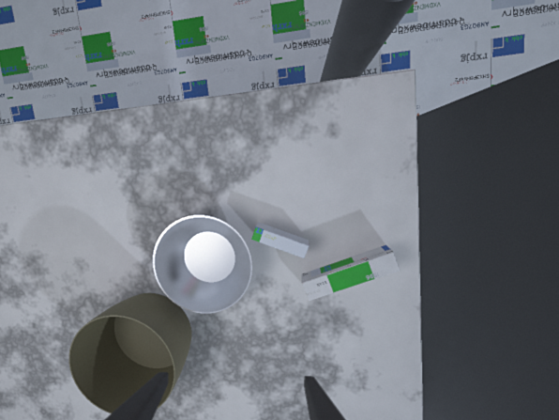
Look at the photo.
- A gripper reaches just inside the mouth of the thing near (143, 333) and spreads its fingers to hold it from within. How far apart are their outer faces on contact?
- Approx. 13.5 cm
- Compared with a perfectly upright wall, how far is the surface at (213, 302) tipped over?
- Approx. 33 degrees
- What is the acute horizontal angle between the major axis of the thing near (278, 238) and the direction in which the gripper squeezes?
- Approx. 18 degrees
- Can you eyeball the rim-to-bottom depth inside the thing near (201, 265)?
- Approx. 3.9 cm
